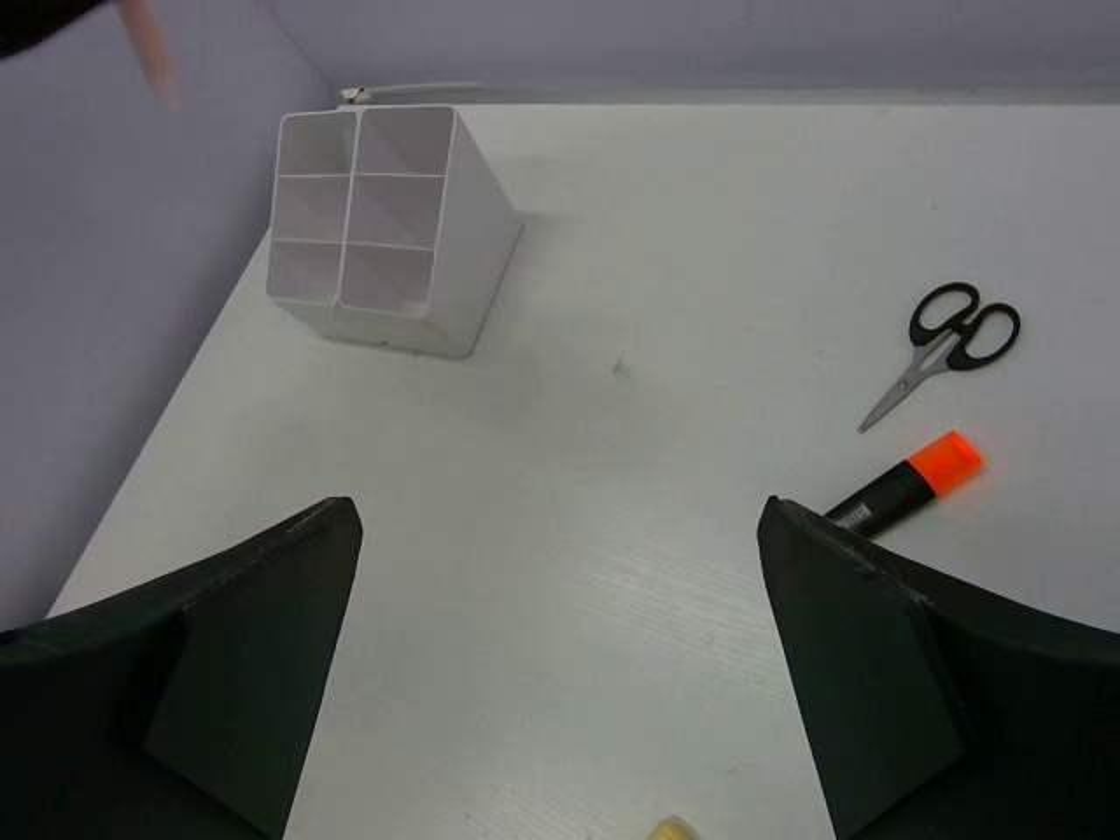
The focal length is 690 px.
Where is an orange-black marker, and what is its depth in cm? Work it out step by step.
Pixel: (905, 489)
Edge pixels: (892, 469), (918, 508)
Apparent size = √((918 - 892)² + (508 - 469)²) = 47 px
Physical size ≈ 2.6 cm
Distance from the camera = focal length · physical size / apparent size = 690 · 2.6 / 47 = 38.2 cm
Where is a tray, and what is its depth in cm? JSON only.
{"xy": [394, 221], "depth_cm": 59.7}
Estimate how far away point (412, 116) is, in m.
0.535
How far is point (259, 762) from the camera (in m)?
0.102
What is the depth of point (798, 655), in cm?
12.3
